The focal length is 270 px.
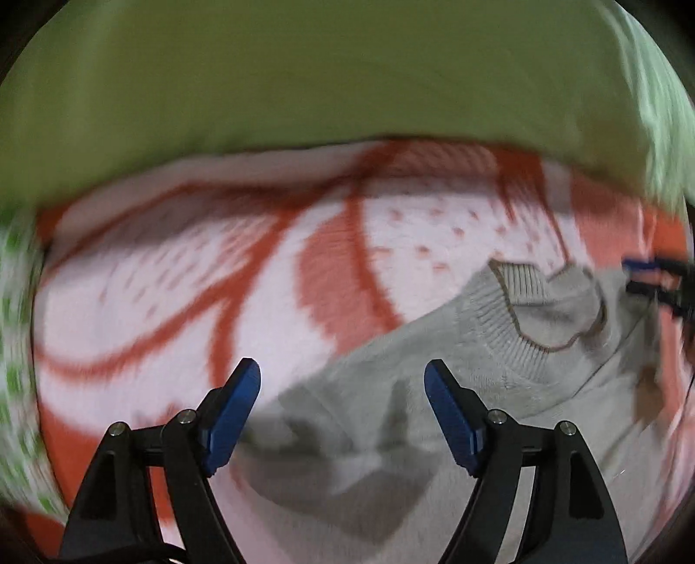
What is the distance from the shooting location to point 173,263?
0.614ft

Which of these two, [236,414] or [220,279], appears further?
[220,279]

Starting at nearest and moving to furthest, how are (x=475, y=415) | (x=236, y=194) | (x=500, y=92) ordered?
(x=475, y=415), (x=500, y=92), (x=236, y=194)

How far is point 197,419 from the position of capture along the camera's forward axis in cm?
7.2

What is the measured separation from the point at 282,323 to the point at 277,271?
1.54 inches

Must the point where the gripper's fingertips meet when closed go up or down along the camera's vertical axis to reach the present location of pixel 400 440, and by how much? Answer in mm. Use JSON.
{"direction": "down", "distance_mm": 51}

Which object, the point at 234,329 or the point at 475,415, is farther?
the point at 234,329

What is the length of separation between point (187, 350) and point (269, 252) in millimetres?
95

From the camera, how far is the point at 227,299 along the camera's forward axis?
178mm

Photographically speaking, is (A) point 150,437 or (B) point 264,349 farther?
(B) point 264,349

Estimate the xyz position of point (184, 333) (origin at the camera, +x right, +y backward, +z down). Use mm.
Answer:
(-117, -170, 31)

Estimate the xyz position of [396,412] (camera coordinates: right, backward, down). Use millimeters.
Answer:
(30, -140, 70)

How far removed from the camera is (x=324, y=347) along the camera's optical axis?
0.533 feet

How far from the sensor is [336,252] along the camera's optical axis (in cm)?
19.0

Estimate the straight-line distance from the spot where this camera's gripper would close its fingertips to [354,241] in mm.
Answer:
95

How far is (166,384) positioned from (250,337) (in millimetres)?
78

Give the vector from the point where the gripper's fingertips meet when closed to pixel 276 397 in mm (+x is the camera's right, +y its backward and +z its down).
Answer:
(-41, -20, 30)

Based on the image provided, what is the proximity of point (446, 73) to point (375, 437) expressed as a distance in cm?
23.1

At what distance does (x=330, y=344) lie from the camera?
16.3 centimetres

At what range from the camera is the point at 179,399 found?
0.151 m

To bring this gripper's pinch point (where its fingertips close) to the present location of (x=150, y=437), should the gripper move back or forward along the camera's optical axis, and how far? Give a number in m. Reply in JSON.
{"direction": "back", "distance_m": 0.069}

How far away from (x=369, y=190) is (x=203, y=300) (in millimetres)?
156

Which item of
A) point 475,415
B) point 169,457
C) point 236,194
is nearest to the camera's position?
point 169,457

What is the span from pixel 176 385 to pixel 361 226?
181 millimetres

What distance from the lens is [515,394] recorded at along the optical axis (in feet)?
0.446

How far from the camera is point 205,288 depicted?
18.2cm

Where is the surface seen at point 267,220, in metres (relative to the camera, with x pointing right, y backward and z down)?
(-0.060, -0.200, -0.056)
